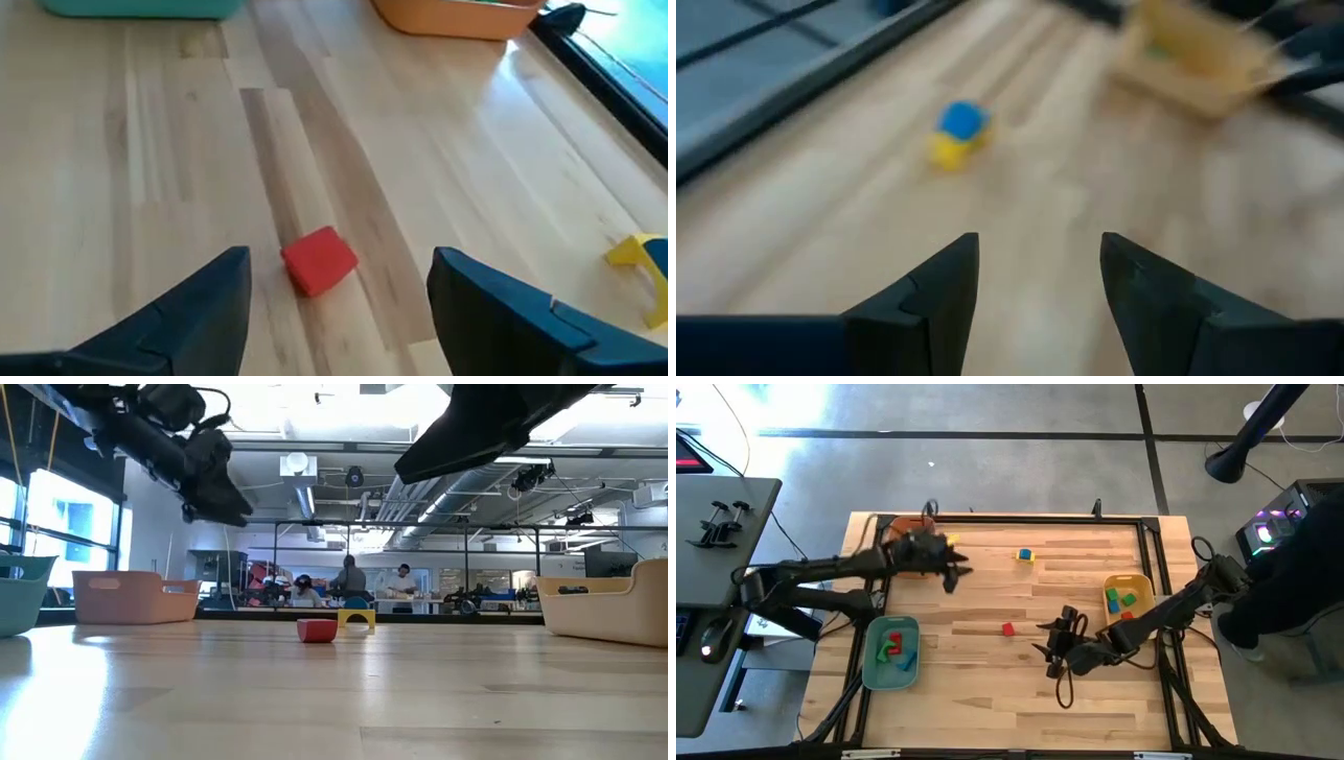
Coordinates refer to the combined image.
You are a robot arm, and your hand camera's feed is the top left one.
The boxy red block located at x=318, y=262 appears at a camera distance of 0.258m.
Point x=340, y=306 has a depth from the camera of 0.267m.
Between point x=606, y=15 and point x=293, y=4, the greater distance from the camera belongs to point x=606, y=15.
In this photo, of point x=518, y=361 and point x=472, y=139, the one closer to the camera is point x=518, y=361.
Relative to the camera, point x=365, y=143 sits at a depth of 0.365m.
